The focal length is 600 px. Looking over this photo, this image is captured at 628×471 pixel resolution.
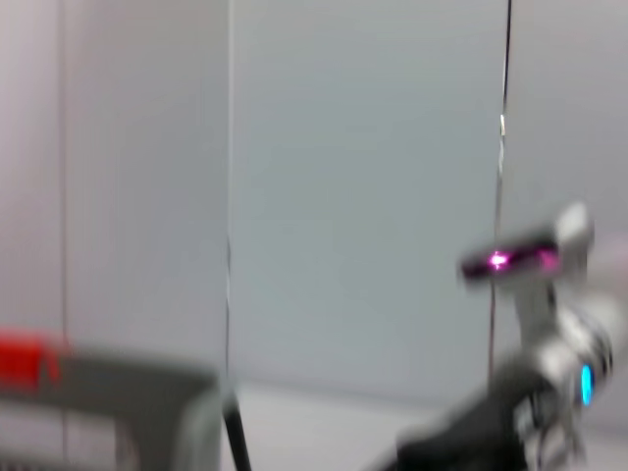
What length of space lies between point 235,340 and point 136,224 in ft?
1.078

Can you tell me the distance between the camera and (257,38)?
2.931 feet

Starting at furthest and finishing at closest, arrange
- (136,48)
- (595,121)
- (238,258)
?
1. (238,258)
2. (595,121)
3. (136,48)

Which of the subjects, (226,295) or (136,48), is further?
(226,295)

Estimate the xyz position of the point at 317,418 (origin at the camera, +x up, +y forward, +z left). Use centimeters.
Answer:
(-26.0, 87.0, -1.4)

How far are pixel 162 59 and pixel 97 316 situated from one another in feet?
1.023

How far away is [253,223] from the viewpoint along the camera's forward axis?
0.919 m

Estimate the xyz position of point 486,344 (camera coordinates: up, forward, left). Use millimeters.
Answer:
(-147, 838, -249)

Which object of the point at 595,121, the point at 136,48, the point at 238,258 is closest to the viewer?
the point at 136,48

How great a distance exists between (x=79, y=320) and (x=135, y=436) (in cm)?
28.6

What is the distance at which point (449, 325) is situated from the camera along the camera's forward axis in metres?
0.850

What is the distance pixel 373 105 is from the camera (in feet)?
2.830

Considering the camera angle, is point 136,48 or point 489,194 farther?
point 489,194

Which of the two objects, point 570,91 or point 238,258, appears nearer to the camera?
point 570,91

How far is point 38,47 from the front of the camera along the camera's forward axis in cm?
51.7

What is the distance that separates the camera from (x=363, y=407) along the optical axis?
884mm

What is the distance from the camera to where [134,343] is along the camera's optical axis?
0.668m

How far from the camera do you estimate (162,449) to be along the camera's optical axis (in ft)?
1.040

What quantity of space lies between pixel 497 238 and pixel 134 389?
622 mm

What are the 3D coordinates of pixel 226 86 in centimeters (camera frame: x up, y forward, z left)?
(22.3, 87.7, 11.9)

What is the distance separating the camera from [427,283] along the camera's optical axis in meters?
0.857

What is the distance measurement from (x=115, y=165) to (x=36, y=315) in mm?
180

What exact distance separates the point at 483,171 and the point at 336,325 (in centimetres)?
30.6
